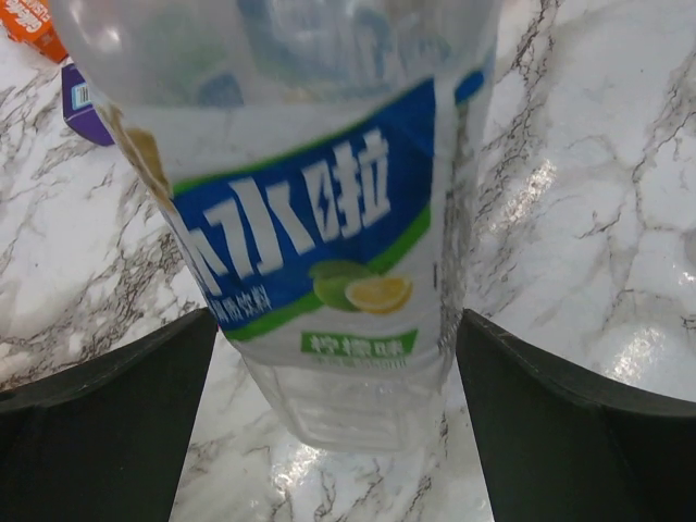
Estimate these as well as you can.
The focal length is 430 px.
Report the depth value at point (63, 352).
[A] 29.6 cm [B] 51.1 cm [C] 17.2 cm [D] 88.0 cm
Answer: [A]
Report the depth value at point (226, 452).
[A] 12.3 cm [B] 25.9 cm
Answer: [B]
Report the depth value at point (605, 253).
[A] 24.9 cm [B] 8.0 cm [C] 14.1 cm [D] 4.6 cm
Answer: [A]
Report the depth value at point (60, 94).
[A] 12.7 cm [B] 36.0 cm [C] 21.3 cm [D] 7.5 cm
Answer: [B]
Report the depth value at point (561, 383).
[A] 2.0 cm [B] 4.2 cm [C] 8.5 cm [D] 17.3 cm
Answer: [C]
Report the depth value at point (646, 381).
[A] 49.0 cm [B] 22.9 cm
Answer: [B]
